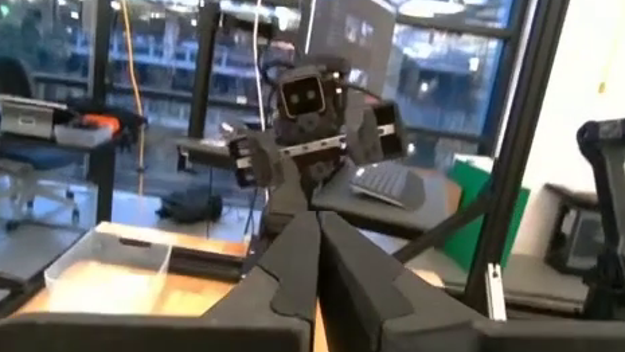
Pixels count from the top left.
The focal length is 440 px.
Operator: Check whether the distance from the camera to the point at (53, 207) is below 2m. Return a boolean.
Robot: False
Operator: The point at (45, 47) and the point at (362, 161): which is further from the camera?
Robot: The point at (45, 47)
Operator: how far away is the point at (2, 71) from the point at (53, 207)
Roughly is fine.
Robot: 1.0m
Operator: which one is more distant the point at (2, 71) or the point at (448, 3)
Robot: The point at (448, 3)
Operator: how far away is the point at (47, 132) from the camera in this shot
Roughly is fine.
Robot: 1.9m
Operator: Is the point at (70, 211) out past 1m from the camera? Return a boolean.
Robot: True
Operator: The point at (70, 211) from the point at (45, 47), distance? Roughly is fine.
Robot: 1.4m
